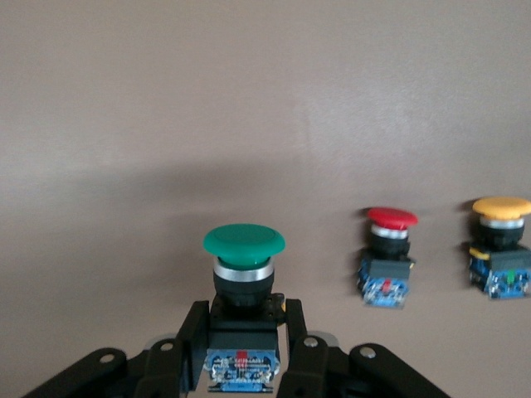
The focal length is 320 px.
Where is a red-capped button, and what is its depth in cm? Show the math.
Pixel: (386, 217)
Edges: (367, 215), (416, 222)
Size in pixels = √((416 − 367)² + (222 − 215)²) = 49 px
True size ≈ 3.7 cm
Distance = focal length × true size / size in pixels = 320 × 3.7 / 49 = 24.2 cm
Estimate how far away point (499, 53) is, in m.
0.252
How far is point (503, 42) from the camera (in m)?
0.251
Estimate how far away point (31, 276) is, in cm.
29.3
